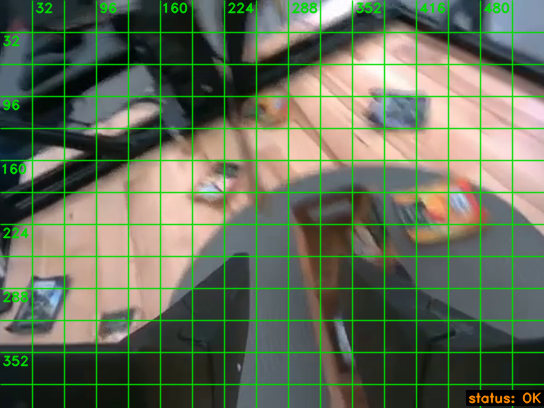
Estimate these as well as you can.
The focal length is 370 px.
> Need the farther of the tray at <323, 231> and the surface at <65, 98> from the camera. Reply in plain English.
The more distant is the surface at <65, 98>.
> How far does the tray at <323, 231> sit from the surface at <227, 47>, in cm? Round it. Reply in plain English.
That's roughly 21 cm.
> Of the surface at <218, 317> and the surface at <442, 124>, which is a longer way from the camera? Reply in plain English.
the surface at <442, 124>
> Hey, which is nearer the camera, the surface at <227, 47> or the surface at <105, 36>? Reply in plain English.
That's the surface at <227, 47>.
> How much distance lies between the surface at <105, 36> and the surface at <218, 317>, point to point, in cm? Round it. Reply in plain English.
Roughly 94 cm.
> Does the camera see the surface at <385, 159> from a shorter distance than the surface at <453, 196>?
nope
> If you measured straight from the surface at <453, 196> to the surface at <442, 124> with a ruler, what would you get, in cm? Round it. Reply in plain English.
I'd say 12 cm.
